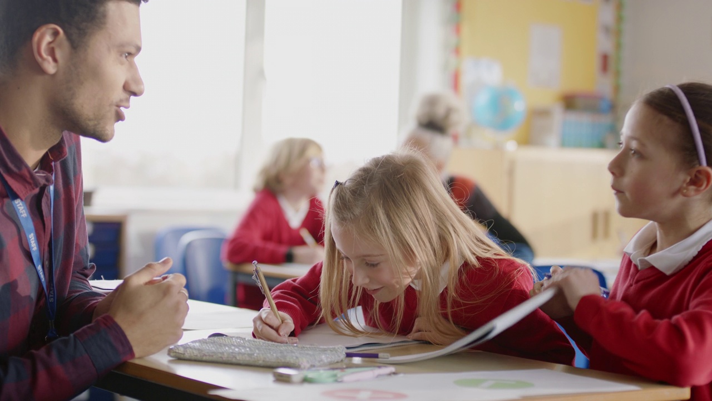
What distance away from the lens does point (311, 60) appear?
5.03 m

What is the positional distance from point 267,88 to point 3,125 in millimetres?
3707

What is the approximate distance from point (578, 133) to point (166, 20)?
3.04 m

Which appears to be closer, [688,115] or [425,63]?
[688,115]

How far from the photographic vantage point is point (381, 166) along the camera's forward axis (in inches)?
60.3

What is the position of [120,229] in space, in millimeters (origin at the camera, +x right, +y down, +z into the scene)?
(-1143, 139, 3676)

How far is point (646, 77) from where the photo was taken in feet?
19.5

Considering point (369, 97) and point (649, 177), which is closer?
point (649, 177)

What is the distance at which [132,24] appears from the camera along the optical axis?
52.6 inches

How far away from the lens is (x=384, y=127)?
534 centimetres

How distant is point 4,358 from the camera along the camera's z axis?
3.80ft

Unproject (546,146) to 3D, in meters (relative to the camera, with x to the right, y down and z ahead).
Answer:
(1.37, -0.39, 5.46)

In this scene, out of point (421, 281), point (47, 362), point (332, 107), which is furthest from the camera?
point (332, 107)

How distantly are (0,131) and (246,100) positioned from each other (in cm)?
371

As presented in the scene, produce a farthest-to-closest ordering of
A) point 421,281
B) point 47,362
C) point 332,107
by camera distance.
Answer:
point 332,107, point 421,281, point 47,362

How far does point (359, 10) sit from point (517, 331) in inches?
161

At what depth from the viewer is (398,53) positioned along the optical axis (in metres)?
5.42

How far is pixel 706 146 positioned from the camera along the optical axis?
1.24 metres

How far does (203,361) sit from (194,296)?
2.20 m

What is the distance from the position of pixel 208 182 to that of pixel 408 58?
1701 mm

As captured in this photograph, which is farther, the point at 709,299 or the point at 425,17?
the point at 425,17

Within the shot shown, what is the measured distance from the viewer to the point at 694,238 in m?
1.25

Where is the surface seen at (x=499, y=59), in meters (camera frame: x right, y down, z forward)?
(1.04, -1.02, 5.48)
